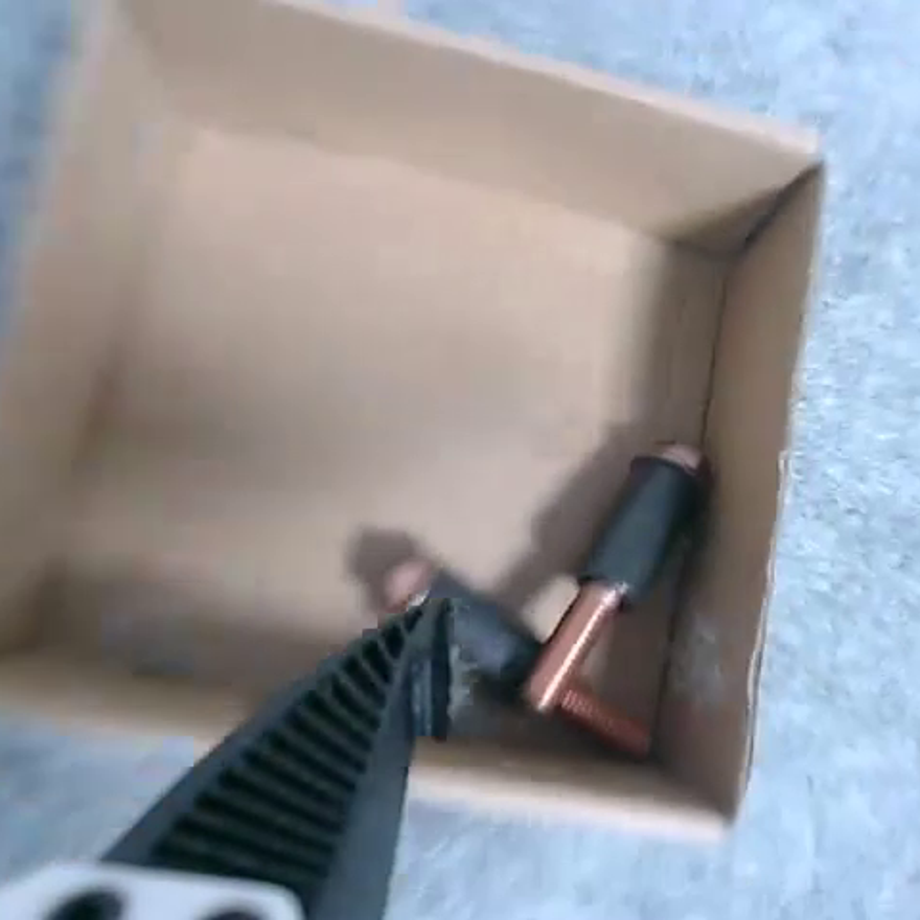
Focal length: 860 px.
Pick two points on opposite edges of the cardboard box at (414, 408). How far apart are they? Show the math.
True size: about 15.8 cm
Opposite edges: (2, 327), (782, 481)
Apparent size = sqrt((782 - 2)^2 + (481 - 327)^2) = 795 px
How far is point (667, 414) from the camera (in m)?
0.226
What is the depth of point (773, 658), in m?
0.221
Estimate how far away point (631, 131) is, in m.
0.192
